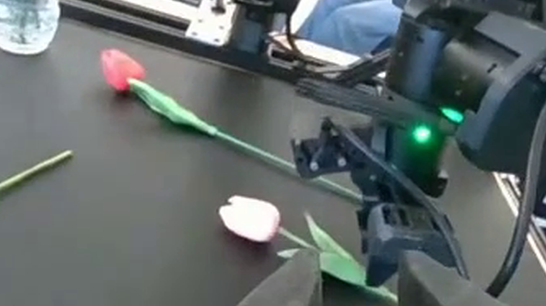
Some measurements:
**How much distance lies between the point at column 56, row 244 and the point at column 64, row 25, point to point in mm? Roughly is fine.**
392 mm

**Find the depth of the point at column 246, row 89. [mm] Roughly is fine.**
684 mm

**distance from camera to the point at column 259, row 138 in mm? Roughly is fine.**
595 mm

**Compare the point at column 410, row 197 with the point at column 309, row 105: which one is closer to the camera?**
the point at column 410, row 197

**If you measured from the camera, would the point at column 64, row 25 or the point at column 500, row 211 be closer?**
the point at column 500, row 211

